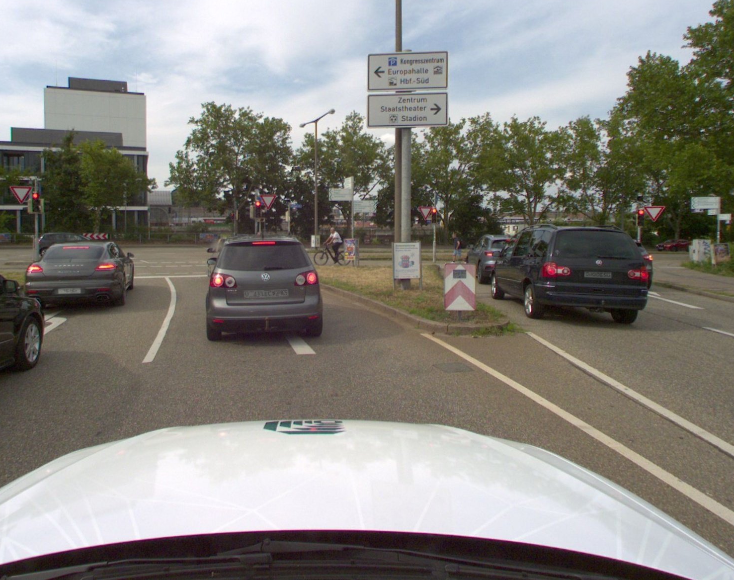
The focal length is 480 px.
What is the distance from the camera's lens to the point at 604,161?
64.9 m

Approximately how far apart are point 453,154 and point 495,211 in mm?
8480

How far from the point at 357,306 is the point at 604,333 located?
14.2 feet

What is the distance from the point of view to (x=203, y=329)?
7770mm

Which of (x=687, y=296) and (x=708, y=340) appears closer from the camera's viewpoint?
(x=708, y=340)

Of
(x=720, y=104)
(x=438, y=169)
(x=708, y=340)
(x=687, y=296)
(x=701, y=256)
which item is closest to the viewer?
(x=708, y=340)

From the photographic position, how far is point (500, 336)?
7.62 m

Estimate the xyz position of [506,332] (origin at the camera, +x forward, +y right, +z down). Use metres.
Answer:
(7.86, 2.05, 0.61)

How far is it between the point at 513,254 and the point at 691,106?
35448mm

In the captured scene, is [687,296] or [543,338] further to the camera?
[687,296]

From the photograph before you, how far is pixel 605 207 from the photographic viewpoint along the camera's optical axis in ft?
213

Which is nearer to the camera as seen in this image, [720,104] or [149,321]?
[149,321]

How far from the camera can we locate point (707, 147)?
3678cm

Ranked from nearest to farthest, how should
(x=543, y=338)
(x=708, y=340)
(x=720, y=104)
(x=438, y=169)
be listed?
(x=543, y=338) → (x=708, y=340) → (x=720, y=104) → (x=438, y=169)

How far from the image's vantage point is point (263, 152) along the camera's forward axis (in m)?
45.7

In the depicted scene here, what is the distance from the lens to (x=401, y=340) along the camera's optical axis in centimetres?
709

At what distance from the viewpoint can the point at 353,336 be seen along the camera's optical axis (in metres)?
7.36

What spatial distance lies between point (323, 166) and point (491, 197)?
23.7 meters

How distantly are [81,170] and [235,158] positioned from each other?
13909 millimetres

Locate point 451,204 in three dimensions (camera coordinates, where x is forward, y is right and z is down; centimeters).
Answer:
(5501, 907, -959)

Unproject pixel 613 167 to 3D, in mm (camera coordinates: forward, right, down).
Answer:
(59930, 28216, -14339)

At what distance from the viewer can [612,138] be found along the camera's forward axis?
65.4 m

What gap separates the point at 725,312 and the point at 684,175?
100ft
